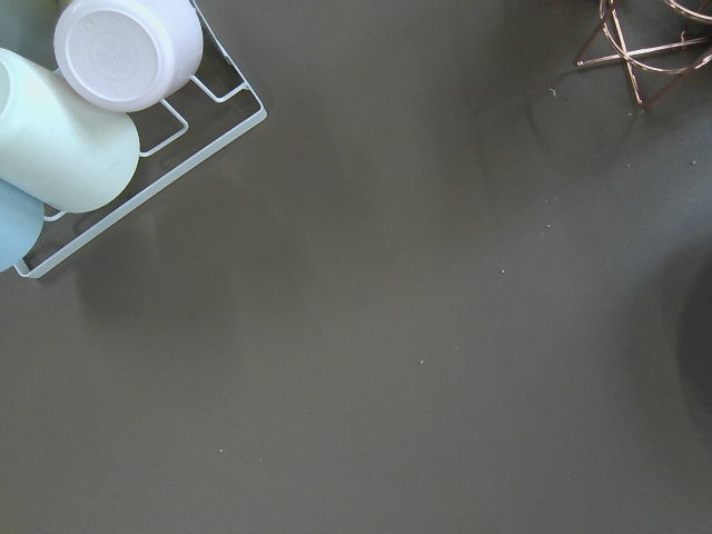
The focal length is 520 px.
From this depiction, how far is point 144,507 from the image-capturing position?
0.38 meters

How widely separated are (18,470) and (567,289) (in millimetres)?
435

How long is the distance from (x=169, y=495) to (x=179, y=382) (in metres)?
0.08

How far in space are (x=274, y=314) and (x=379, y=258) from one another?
91mm

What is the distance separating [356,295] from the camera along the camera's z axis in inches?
15.45

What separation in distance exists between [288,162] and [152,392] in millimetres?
204

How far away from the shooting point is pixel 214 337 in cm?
39.4

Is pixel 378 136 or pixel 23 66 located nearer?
pixel 23 66

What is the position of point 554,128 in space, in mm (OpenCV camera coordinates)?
(153, -110, 400)

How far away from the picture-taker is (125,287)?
0.40 meters

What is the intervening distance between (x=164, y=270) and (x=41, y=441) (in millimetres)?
157

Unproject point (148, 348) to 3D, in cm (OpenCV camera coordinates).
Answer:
(-15.9, 6.0, 39.5)

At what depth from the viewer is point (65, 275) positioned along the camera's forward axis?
1.328 feet

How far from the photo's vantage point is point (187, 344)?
39.4cm

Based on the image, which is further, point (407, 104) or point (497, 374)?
point (407, 104)

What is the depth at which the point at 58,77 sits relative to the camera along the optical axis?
0.887 feet

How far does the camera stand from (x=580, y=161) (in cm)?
39.6

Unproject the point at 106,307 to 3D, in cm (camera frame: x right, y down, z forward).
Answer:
(-19.4, 2.9, 40.0)

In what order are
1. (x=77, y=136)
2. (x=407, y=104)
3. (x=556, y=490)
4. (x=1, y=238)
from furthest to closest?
(x=407, y=104) → (x=556, y=490) → (x=1, y=238) → (x=77, y=136)

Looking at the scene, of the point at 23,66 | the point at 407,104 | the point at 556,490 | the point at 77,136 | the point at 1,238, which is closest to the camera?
the point at 23,66

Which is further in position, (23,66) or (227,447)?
(227,447)

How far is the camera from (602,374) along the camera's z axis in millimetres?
377

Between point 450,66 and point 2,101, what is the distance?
0.30 meters
